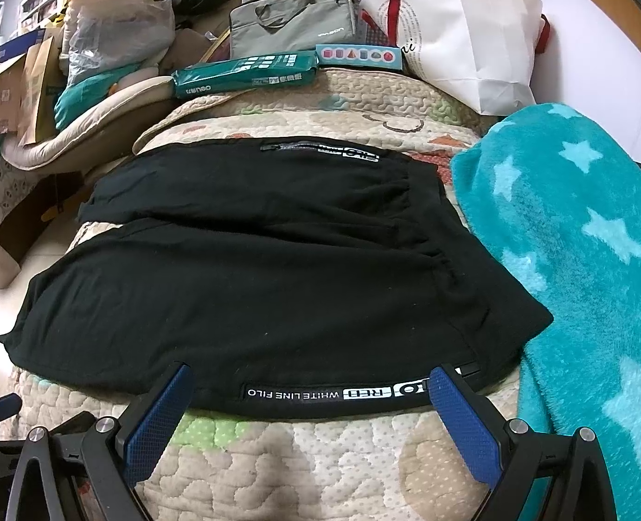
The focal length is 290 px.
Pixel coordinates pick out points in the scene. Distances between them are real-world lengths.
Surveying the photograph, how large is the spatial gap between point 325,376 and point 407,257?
0.391 feet

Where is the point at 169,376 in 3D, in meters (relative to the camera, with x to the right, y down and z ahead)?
(-0.056, 0.042, 0.088)

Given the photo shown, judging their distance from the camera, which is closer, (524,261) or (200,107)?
(524,261)

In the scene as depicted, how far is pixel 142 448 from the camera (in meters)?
0.057

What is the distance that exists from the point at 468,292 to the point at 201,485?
22.5 cm

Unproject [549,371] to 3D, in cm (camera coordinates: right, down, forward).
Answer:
(14.3, 6.5, 12.4)

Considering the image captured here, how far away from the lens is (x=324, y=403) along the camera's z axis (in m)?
0.154

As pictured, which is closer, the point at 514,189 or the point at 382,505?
the point at 382,505

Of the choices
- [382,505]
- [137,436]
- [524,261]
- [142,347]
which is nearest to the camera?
[137,436]

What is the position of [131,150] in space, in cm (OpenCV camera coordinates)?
(-45.7, -28.1, 55.3)

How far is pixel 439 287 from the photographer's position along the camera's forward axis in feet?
0.691

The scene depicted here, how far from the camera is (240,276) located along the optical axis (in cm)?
21.9

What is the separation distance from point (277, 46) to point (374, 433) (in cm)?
86.9

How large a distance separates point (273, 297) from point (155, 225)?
0.153m

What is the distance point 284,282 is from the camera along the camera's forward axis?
0.705ft

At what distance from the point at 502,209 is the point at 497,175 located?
0.047m

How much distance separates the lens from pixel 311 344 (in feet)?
0.594

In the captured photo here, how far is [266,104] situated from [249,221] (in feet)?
1.383

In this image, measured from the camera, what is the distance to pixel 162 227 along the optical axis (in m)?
0.251

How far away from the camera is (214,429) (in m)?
0.140

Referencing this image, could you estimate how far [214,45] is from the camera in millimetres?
663

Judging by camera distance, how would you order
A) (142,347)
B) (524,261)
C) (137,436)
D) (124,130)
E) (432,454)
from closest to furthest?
1. (137,436)
2. (432,454)
3. (142,347)
4. (524,261)
5. (124,130)

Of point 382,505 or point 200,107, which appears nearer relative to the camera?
point 382,505
